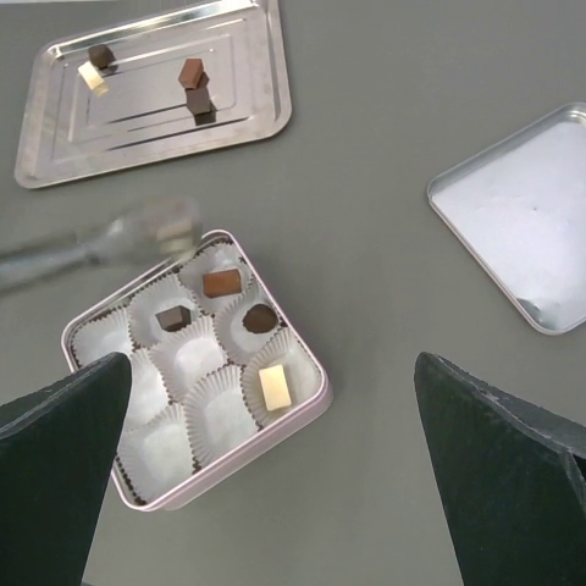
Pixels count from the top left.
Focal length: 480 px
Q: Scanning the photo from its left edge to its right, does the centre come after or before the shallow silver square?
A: Before
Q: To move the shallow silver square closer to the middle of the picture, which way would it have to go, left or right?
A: Left
